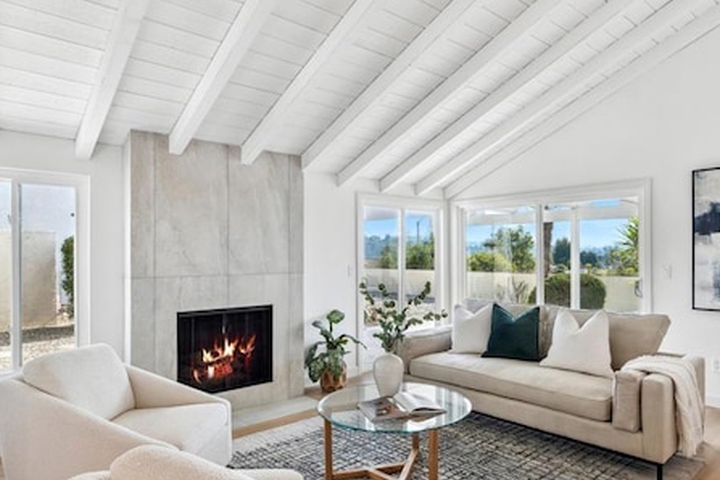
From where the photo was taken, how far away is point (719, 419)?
3.60 m

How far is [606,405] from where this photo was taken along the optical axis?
2.83 meters

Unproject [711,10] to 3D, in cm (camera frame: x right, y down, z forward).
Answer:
(284, -185, 389)

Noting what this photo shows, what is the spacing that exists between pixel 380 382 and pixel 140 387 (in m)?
1.42

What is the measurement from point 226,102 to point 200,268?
133 cm

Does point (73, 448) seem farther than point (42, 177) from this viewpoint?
No

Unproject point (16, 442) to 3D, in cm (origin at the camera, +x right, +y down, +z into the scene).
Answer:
(-156, 93, 231)

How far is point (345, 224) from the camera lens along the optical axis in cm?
518

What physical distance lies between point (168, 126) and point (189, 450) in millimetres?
2449

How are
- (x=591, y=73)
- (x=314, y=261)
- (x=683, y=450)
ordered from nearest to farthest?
(x=683, y=450), (x=591, y=73), (x=314, y=261)

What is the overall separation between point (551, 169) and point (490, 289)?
156 centimetres

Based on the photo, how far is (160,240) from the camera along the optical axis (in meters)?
3.88

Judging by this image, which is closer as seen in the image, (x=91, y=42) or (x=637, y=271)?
(x=91, y=42)

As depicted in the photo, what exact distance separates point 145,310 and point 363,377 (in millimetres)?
2295

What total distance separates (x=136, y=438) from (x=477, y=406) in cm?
231

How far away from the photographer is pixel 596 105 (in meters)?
4.66

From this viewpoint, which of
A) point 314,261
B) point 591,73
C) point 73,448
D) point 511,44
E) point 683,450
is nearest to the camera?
point 73,448

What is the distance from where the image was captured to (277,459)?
311 centimetres

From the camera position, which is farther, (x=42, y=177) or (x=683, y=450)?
(x=42, y=177)

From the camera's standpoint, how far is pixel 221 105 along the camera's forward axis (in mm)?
3753

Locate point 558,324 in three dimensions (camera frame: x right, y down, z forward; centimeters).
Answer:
(148, 63, 358)

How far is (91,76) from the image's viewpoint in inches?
122

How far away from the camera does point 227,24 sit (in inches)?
116
